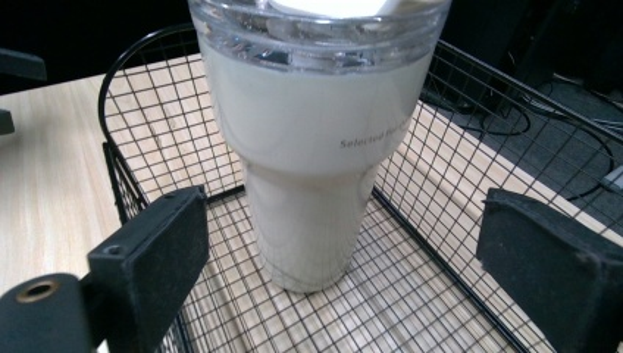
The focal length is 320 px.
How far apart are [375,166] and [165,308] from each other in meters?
0.107

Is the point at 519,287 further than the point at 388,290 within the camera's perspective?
No

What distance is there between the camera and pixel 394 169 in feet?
1.160

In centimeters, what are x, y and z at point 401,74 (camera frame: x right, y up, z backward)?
(3.1, 3.5, -11.0)

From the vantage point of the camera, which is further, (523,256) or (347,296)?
(347,296)

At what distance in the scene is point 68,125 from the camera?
38.2cm

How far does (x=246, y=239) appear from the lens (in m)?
0.285

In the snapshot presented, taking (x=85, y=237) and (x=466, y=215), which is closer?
(x=85, y=237)

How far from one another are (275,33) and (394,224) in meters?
0.242

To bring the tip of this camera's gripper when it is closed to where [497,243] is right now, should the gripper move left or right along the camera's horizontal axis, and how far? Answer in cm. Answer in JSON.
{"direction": "right", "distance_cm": 4.2}

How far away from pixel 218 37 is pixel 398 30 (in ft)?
0.190

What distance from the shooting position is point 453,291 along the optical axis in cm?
25.8

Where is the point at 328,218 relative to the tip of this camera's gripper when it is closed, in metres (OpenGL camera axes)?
(0.000, -0.016, -0.059)

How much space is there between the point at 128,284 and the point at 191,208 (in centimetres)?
2.8

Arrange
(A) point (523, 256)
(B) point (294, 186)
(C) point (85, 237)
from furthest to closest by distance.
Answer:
(C) point (85, 237) > (B) point (294, 186) > (A) point (523, 256)

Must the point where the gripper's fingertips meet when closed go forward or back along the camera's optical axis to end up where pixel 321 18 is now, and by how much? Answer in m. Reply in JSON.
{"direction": "back", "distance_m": 0.022}

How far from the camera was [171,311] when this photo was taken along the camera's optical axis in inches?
2.95

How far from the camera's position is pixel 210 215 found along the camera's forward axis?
0.987ft

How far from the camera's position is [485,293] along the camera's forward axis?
10.20 inches

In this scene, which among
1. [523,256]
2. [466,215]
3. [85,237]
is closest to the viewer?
[523,256]

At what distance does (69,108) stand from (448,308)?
1.589ft

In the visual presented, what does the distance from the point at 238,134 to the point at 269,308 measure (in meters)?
0.162

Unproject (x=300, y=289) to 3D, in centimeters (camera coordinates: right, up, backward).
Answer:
(-0.8, -8.5, -23.9)

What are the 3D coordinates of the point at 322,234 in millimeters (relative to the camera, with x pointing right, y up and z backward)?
(7, -33, -183)

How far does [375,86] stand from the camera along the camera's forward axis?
108mm

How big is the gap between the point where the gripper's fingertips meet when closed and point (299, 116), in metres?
0.030

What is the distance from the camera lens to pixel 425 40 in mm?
109
